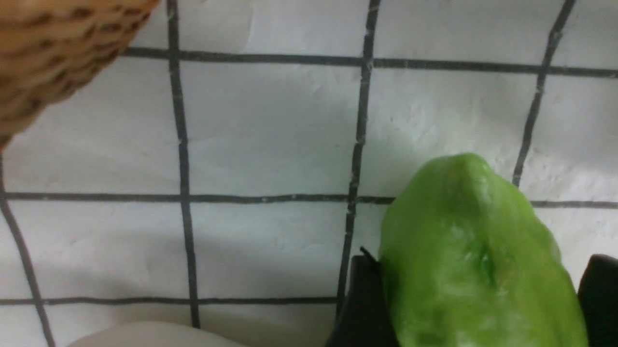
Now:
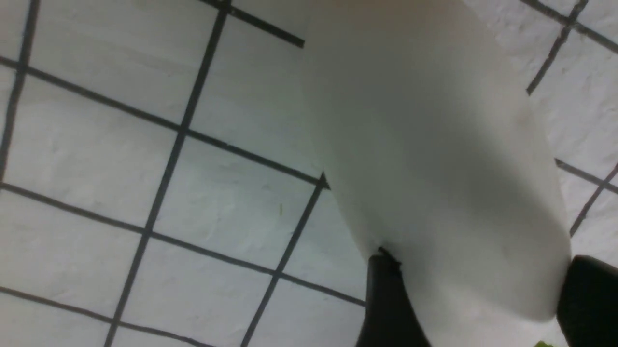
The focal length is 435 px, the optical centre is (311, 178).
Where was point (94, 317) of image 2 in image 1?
out of view
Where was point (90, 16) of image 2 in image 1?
out of view
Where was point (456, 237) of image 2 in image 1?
out of view
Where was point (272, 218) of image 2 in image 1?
out of view
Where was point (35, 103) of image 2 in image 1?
out of view
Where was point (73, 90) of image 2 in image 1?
out of view
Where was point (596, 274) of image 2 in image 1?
on the gripper
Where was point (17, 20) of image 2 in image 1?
out of view
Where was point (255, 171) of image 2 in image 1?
out of view
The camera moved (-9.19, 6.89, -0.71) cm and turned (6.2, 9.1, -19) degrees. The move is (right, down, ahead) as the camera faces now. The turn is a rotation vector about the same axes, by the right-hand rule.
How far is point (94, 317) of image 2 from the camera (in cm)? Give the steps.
In image 1: out of view, so can't triangulate
Depth ≈ 15.9 cm
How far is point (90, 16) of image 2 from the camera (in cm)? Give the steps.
In image 1: out of view, so can't triangulate
Depth ≈ 12.3 cm
